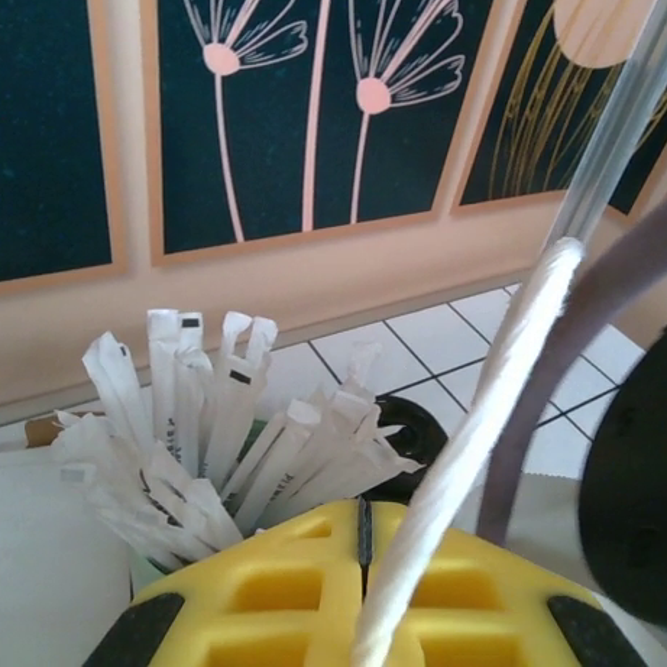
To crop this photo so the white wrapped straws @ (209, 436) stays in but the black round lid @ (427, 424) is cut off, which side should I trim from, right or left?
right
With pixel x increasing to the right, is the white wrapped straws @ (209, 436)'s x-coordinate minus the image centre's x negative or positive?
negative
